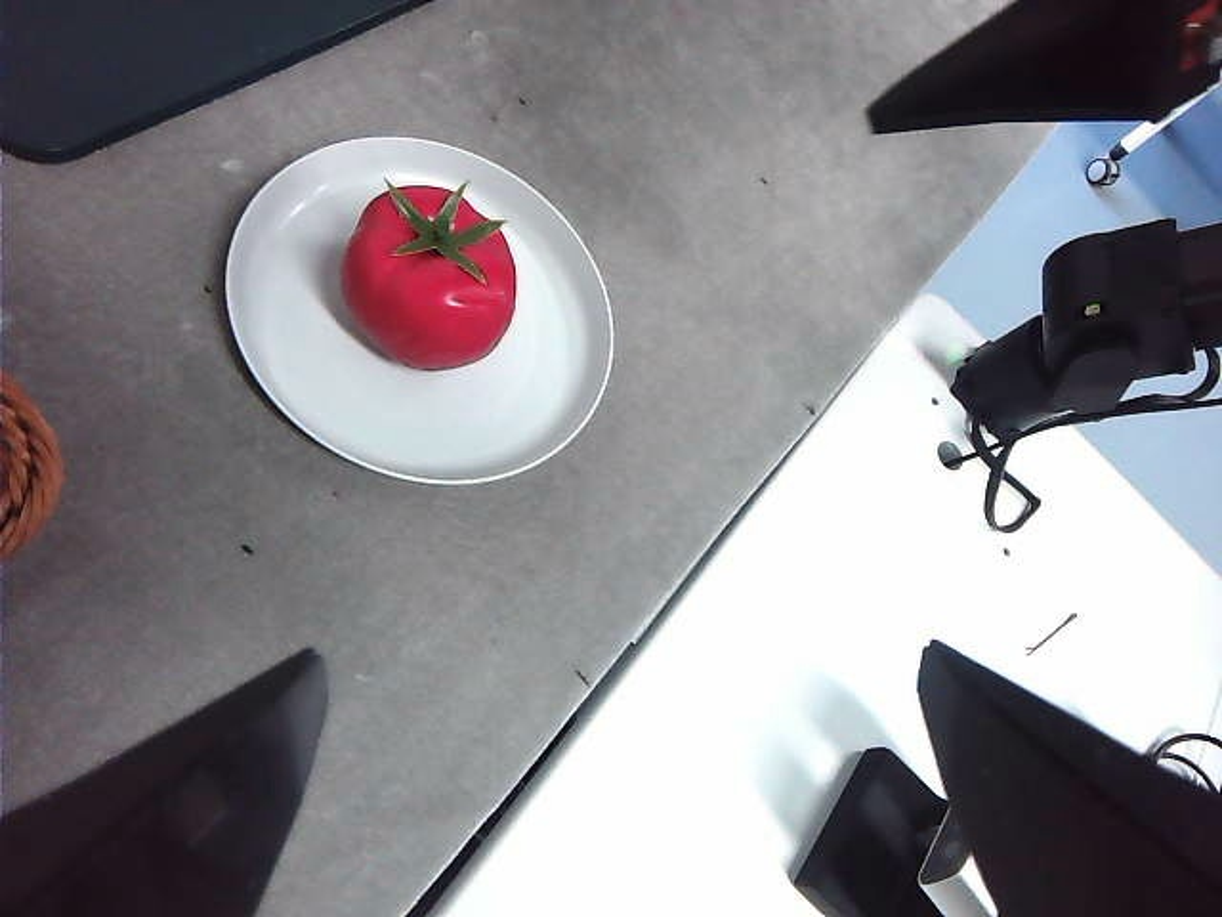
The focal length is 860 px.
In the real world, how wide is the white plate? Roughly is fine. Roughly 19 cm
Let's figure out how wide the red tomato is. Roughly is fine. Roughly 8 cm
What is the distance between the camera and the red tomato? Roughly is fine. Roughly 38 cm
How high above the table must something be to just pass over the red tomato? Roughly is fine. Roughly 7 cm
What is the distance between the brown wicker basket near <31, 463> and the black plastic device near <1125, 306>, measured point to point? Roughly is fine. Roughly 49 cm
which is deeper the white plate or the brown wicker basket The white plate
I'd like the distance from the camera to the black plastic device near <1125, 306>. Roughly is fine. Roughly 45 cm
